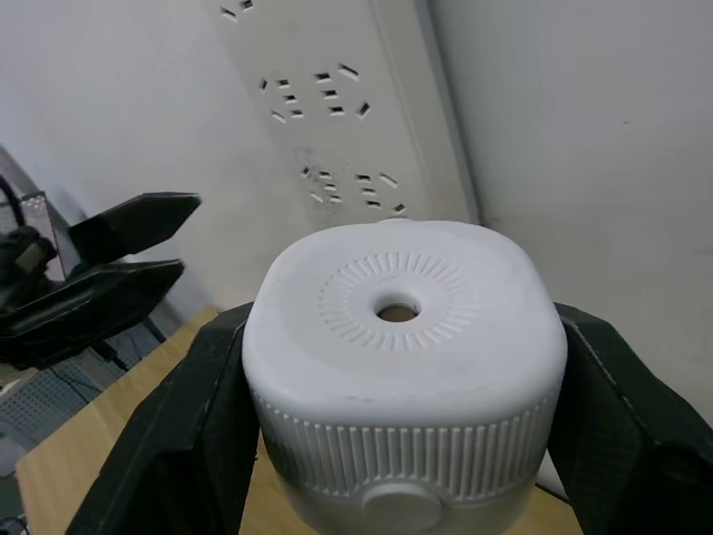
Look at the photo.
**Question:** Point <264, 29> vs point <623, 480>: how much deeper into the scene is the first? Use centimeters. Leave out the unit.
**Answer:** 9

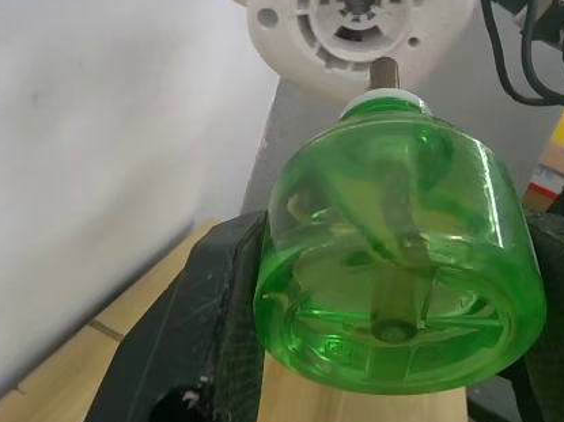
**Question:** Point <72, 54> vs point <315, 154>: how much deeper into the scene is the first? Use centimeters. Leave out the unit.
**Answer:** 22

